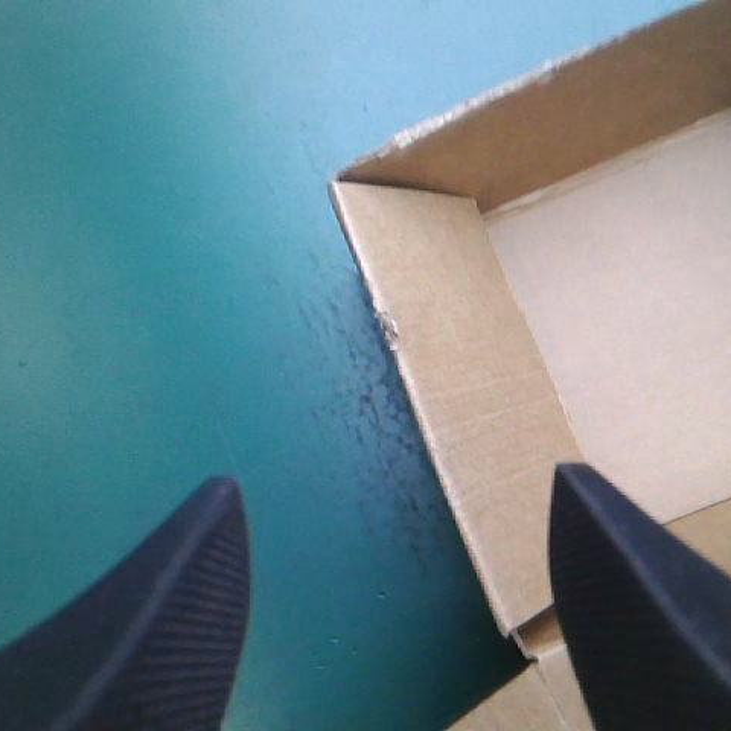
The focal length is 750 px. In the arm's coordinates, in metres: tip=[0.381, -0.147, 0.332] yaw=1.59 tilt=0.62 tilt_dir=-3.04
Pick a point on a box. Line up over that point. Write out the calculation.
Box: pixel (619, 258)
Spot straight below the gripper: (429, 523)
Gap right in the picture ≈ 0.104 m
Gap up in the picture ≈ 0.130 m
Picture right, in the arm's axes = (cos(yaw), sin(yaw)) = (cos(1.59), sin(1.59)) = (-0.019, 1.000)
Picture up, in the arm's axes = (-sin(yaw), cos(yaw)) = (-1.000, -0.019)
Move = gap right · picture right + gap up · picture up = 0.104 · (-0.019, 1.000) + 0.130 · (-1.000, -0.019) = (-0.132, 0.102) m
Goal = tip + move = (0.381, -0.147) + (-0.132, 0.102) = (0.249, -0.045) m
Length of the move = √((-0.132)² + 0.102²) = 0.167 m
Lined up to begin with (within 0.02 m)? 0.167 ≥ 0.02, so no
